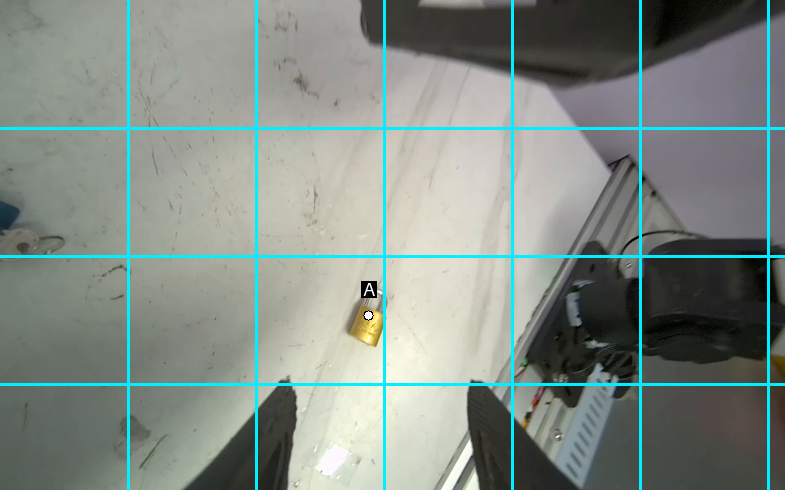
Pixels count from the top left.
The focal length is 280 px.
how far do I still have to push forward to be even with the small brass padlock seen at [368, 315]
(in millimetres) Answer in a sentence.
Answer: The axial distance from the jaws to the small brass padlock seen at [368, 315] is 114 mm.
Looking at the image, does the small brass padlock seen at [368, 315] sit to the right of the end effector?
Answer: no
